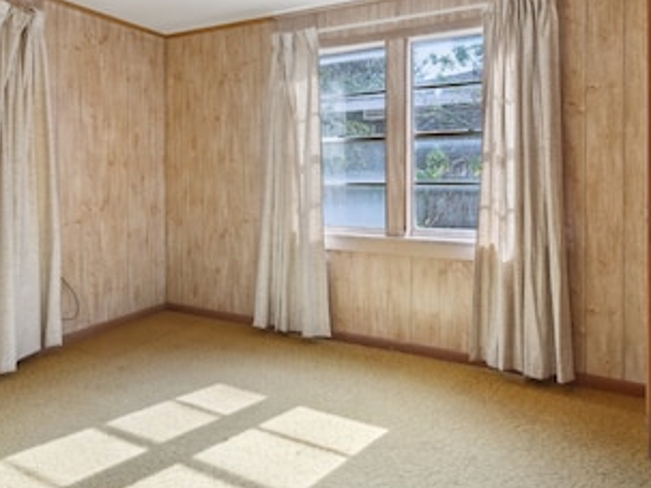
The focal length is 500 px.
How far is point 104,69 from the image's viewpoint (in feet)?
12.5

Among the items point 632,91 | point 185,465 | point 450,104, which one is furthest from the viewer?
point 450,104

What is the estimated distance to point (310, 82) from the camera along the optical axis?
367cm

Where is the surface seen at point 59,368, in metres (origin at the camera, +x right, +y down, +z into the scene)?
(-1.72, 0.77, 3.37)

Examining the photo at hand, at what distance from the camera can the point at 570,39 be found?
2.93 m

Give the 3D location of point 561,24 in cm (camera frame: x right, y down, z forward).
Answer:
(144, -135, 293)

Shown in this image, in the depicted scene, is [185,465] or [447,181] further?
[447,181]

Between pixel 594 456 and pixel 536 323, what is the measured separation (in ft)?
2.72

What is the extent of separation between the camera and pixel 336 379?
3.27 meters

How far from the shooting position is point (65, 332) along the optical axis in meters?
3.80

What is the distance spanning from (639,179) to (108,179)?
3712 mm

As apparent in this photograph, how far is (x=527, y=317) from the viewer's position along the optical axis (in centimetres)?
312

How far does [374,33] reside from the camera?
3514 mm

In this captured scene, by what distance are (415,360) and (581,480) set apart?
1.41 metres

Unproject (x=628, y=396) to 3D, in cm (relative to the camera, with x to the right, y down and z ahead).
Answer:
(171, 82, 306)

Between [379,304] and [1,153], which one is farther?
[379,304]

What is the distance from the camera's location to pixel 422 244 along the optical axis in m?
3.54

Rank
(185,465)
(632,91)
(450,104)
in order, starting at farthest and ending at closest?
(450,104), (632,91), (185,465)

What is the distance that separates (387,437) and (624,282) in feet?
5.39

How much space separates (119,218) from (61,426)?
190 centimetres

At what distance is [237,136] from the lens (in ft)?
13.5

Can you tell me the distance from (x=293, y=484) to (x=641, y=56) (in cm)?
284
